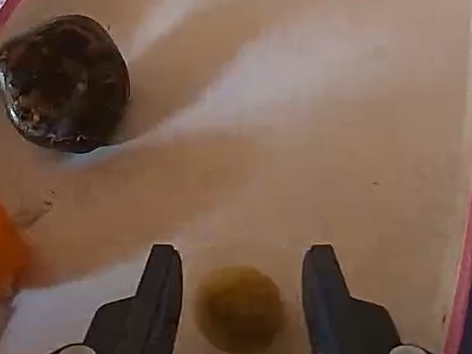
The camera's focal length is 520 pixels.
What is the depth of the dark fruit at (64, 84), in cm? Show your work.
Actual size ≈ 4.7 cm
Endpoints: (39, 27), (93, 149)
Apparent size = sqrt((93 - 39)^2 + (149 - 27)^2) = 133 px
Depth = focal length * actual size / apparent size = 520 * 4.7 / 133 = 18.4 cm
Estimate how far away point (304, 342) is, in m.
0.134
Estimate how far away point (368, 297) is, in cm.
13.7
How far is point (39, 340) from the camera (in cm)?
14.9
